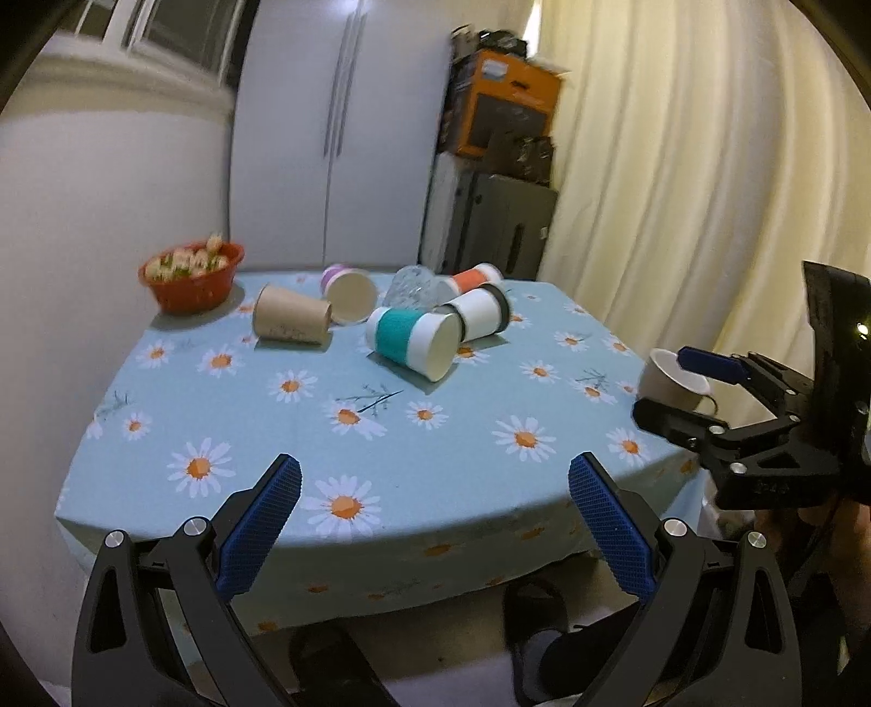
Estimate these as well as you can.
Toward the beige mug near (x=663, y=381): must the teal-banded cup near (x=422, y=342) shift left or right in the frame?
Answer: right
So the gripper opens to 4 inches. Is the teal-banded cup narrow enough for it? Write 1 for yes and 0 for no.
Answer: 1
